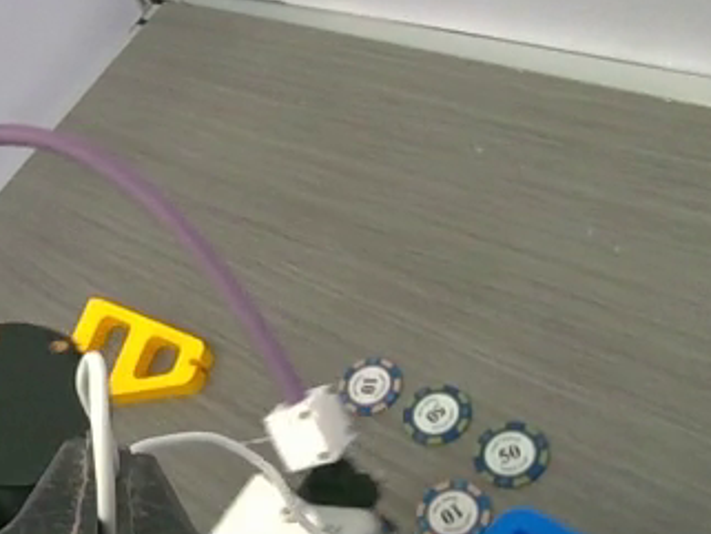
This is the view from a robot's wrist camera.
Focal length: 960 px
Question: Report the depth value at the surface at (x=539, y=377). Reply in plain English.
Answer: 588 mm.

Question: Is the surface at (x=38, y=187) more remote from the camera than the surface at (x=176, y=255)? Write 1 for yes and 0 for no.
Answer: 1

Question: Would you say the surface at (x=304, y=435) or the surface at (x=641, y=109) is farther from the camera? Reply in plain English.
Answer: Looks like the surface at (x=641, y=109).

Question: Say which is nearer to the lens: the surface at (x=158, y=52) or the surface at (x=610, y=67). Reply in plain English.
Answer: The surface at (x=610, y=67) is closer.

